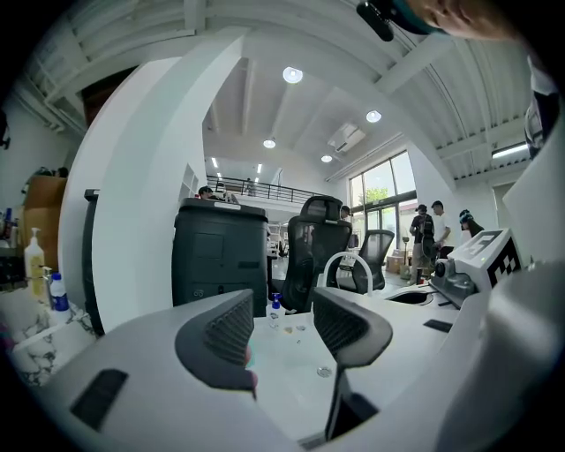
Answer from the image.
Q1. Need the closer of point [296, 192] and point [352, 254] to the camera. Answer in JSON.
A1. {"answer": "point [352, 254]"}

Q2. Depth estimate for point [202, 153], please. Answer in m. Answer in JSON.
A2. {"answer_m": 2.50}

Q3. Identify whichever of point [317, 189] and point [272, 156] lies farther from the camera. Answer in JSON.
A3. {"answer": "point [317, 189]"}

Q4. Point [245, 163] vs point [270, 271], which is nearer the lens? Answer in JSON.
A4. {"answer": "point [270, 271]"}

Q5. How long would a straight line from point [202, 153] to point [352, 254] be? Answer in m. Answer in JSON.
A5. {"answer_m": 3.36}

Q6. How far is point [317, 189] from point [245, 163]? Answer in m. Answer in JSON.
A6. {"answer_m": 3.82}

